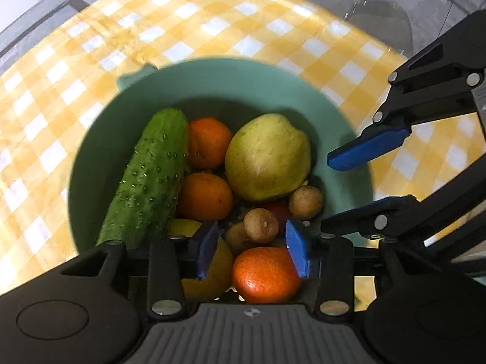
### Give your best guess for how wide the small brown fruit at pixel (306, 202) is.
2.8 cm.

### What's the grasp width for the yellow-green fruit at pixel (268, 161)?
6.6 cm.

### From the camera's point of view, which is nearer: the green bowl or the yellow-green fruit at pixel (268, 161)?
The yellow-green fruit.

